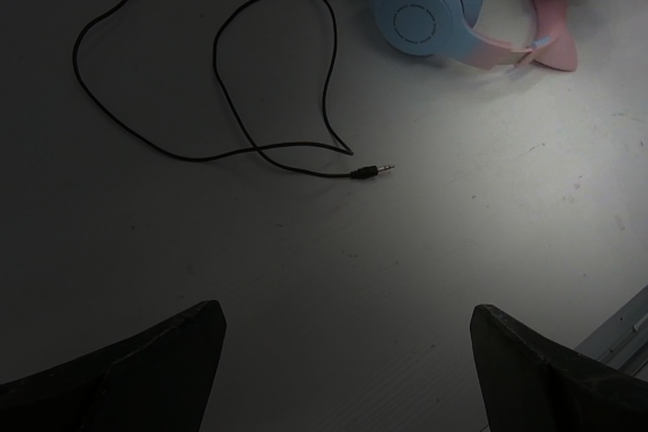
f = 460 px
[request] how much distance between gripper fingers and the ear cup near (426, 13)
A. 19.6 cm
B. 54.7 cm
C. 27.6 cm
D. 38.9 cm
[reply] C
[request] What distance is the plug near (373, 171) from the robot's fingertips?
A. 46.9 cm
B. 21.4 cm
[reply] B
